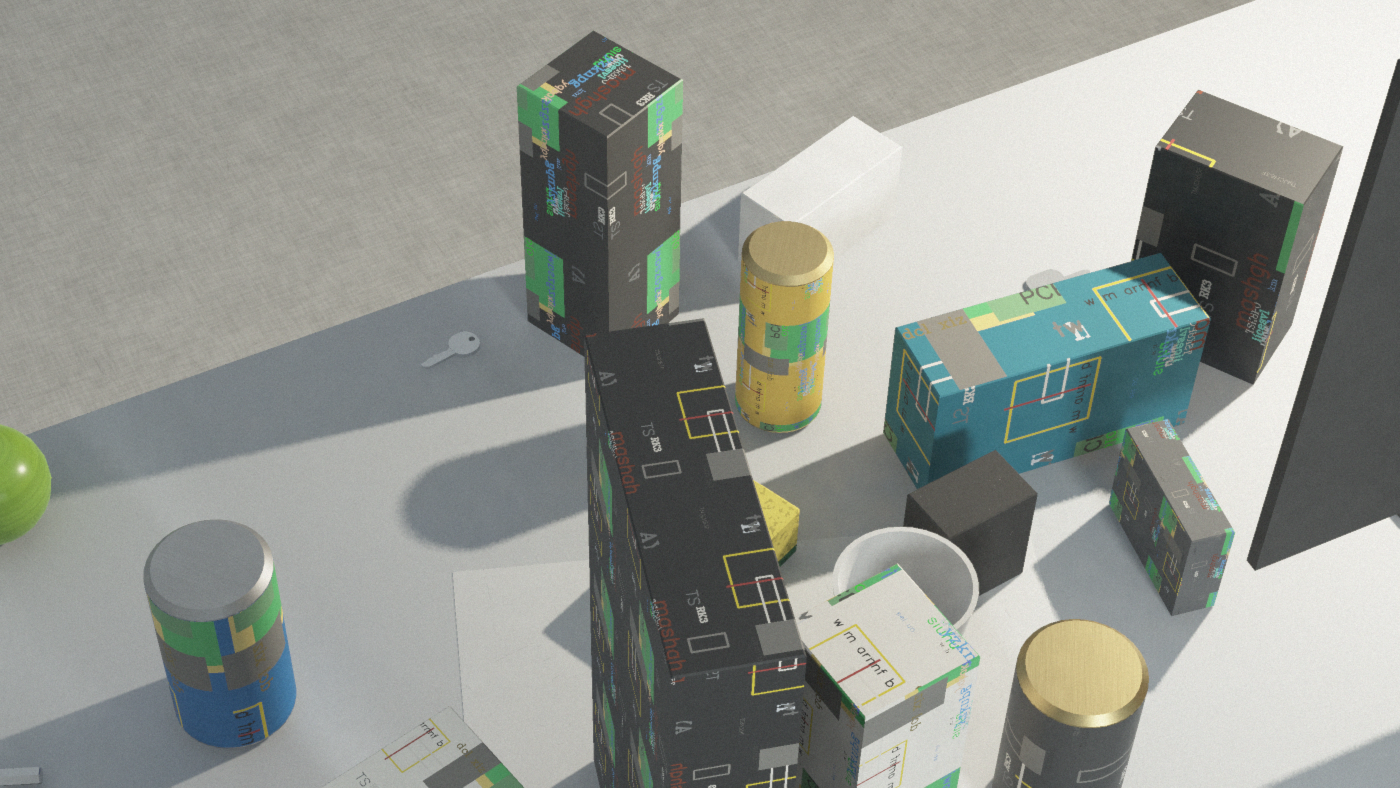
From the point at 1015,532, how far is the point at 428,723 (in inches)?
16.15

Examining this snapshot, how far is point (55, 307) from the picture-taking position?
2.424 metres

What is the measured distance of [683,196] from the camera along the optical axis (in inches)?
100.48

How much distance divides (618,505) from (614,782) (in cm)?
23.8

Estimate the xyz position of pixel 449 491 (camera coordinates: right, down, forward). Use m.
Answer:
(-0.148, 0.058, 1.425)

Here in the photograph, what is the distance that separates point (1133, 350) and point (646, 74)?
1.064 feet

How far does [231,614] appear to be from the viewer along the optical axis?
121.4cm

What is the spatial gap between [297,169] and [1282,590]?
57.14 inches

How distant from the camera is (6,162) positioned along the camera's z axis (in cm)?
256.7

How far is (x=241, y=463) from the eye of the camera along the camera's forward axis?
1.437m

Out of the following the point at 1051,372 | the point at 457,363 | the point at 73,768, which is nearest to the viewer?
the point at 73,768

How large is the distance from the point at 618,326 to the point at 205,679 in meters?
0.357

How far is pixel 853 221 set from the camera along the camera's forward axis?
155.4 centimetres

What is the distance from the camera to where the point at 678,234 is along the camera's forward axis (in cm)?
147.3

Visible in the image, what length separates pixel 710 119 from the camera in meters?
2.636

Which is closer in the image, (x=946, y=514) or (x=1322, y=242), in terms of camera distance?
(x=946, y=514)

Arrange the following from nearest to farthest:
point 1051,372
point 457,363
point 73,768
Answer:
point 73,768 → point 1051,372 → point 457,363

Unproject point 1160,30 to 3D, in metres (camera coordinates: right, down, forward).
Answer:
(0.527, -0.416, 2.755)

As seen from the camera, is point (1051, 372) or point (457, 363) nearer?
point (1051, 372)

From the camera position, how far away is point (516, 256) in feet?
8.157

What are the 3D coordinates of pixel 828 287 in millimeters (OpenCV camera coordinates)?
(74, -61, 1385)

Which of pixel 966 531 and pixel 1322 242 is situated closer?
pixel 966 531

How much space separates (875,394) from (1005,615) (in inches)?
7.16
